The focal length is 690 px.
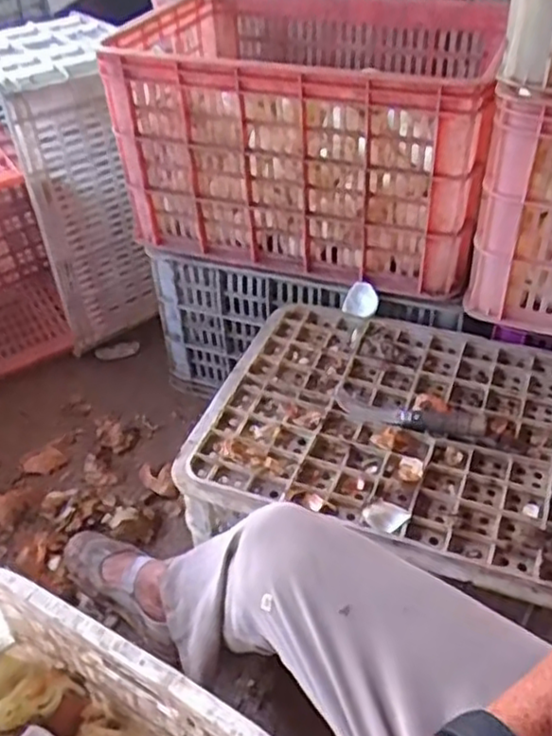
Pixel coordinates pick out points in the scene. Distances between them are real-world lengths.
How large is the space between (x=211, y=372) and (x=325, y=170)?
449 millimetres

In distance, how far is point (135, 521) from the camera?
102.1 cm

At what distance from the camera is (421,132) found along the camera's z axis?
81.0cm

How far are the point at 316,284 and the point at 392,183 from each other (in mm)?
195

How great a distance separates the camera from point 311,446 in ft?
2.573

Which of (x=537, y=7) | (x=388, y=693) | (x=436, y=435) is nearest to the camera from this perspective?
(x=388, y=693)

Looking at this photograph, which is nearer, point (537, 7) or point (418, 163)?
point (537, 7)

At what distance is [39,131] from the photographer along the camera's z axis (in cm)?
109.6

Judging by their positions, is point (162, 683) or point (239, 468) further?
point (239, 468)

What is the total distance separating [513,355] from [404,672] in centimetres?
50.7

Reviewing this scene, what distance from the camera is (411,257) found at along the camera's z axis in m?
0.918

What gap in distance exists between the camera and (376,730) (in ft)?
1.464

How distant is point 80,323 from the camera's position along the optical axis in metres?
1.312

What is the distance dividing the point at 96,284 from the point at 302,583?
0.917 m

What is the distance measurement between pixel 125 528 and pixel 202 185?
0.504 m

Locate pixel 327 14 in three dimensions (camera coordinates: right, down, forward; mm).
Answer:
(82, -563, 1105)

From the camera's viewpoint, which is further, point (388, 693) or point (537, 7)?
point (537, 7)

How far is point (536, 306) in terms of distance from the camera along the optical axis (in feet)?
2.924

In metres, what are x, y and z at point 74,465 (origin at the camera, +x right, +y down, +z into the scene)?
(-0.327, 0.159, 1.130)

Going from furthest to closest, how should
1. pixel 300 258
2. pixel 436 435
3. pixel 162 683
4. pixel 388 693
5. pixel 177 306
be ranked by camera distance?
pixel 177 306, pixel 300 258, pixel 436 435, pixel 162 683, pixel 388 693

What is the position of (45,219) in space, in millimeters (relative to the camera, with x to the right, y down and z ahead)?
(-378, -243, 1148)

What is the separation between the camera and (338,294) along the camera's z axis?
99.1 cm

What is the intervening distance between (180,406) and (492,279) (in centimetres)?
60.1
